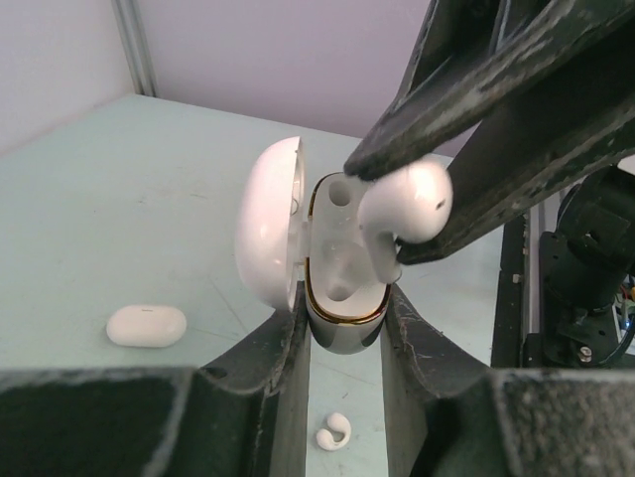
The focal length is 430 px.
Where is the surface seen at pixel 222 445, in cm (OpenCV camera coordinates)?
(-1.1, 2.5, 5.2)

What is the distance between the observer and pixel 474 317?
41.6 centimetres

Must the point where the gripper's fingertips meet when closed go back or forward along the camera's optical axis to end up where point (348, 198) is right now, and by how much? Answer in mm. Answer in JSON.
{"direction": "back", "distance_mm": 19}

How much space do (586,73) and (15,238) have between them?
587 millimetres

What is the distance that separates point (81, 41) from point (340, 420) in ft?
2.407

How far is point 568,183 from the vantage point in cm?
8.2

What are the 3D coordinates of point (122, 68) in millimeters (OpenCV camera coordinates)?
(-357, -314, 820)

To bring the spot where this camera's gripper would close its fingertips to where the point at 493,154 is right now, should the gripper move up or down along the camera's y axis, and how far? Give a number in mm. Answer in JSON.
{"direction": "up", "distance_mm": 36}

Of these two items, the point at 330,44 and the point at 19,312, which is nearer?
the point at 19,312

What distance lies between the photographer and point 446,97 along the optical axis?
3.01 inches

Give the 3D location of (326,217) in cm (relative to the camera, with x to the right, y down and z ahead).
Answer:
(0.3, -0.6, 12.2)

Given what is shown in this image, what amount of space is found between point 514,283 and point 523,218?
13.3cm

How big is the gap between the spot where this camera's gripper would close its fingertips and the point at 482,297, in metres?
0.334

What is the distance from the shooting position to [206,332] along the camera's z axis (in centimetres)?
40.8

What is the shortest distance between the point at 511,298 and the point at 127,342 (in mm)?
384

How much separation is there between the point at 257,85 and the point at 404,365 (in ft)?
2.537

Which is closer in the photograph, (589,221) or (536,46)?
(536,46)

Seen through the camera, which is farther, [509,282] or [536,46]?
[509,282]

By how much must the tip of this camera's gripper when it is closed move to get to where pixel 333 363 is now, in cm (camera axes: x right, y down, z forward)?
(0.3, 9.3, 23.0)

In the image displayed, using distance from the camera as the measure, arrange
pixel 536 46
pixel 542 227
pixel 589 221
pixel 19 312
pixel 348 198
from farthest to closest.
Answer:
pixel 542 227
pixel 19 312
pixel 589 221
pixel 348 198
pixel 536 46

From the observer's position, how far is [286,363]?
80mm

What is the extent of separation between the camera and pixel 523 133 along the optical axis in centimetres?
8.8

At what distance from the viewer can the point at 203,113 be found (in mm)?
780

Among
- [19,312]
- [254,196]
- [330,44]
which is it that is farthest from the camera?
[330,44]

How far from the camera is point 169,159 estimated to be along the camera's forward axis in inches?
25.75

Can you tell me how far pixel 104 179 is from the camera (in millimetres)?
611

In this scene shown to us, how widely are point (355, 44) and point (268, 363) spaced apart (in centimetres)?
67.8
